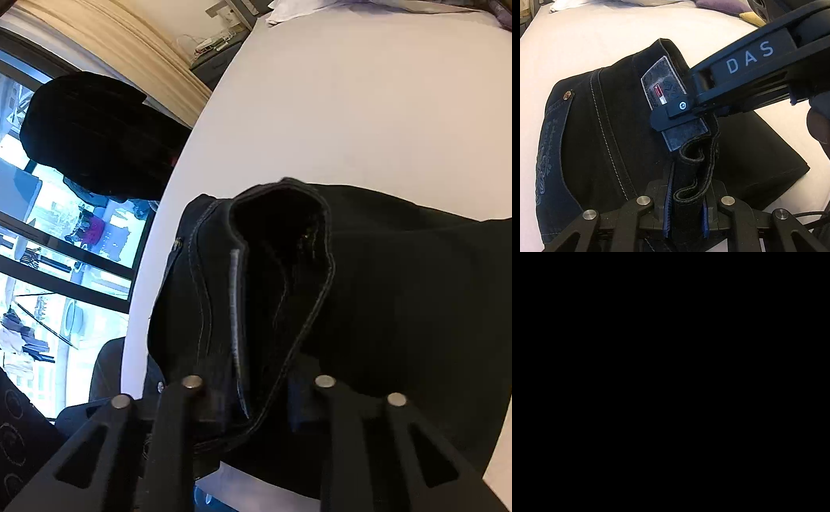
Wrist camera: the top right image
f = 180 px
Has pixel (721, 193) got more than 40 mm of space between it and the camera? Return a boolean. true
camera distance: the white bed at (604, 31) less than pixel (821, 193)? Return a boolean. false
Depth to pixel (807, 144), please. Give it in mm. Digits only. 303
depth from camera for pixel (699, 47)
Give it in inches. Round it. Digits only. 21
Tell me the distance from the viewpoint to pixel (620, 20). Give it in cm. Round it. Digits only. 66
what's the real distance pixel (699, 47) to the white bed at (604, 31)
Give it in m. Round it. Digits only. 0.36
